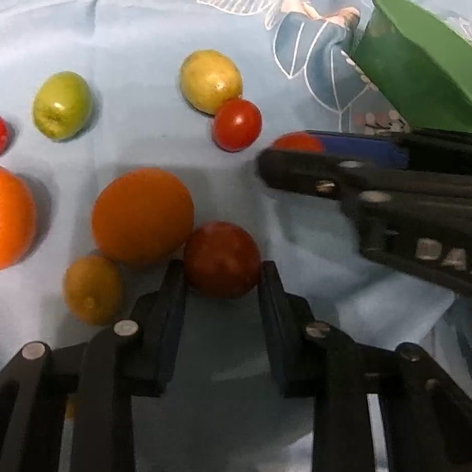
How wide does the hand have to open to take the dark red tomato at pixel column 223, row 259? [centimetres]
2.9 centimetres

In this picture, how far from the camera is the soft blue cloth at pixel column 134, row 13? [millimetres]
204 millimetres

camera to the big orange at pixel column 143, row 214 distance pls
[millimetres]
104 millimetres

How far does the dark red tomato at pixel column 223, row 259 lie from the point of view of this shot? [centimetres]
11.0 centimetres

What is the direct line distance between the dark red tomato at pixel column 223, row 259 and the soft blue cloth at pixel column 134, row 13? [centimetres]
20.0 centimetres

